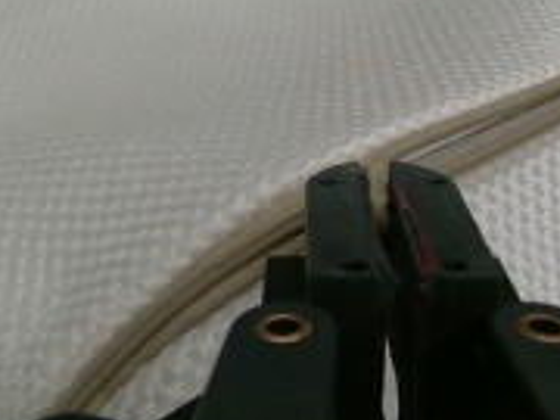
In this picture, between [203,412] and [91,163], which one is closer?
[203,412]

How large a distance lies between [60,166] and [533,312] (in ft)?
0.457

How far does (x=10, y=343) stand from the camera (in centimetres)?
14.8

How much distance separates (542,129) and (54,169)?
0.439 ft

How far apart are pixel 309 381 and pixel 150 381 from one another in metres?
0.071

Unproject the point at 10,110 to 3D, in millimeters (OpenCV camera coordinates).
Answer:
(-83, -31, 211)

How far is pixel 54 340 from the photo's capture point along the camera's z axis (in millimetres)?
143

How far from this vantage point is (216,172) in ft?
0.544

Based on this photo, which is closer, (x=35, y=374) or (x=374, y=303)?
(x=374, y=303)

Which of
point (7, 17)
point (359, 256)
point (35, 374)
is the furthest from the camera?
point (7, 17)

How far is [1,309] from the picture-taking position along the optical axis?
0.516ft

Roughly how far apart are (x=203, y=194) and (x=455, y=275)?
9.0 cm

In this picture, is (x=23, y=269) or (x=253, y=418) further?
(x=23, y=269)

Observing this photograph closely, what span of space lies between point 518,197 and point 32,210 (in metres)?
0.125

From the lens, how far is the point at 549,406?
6.2cm

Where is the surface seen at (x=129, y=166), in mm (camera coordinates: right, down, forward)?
(-39, -11, 176)

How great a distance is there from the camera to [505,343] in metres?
0.071

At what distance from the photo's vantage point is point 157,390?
0.416ft

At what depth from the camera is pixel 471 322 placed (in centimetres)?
8.0

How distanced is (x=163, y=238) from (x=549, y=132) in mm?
110

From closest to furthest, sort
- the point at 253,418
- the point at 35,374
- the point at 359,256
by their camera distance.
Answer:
the point at 253,418, the point at 359,256, the point at 35,374

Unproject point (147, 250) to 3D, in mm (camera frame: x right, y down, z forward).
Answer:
(-29, 9, 149)

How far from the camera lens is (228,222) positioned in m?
0.146
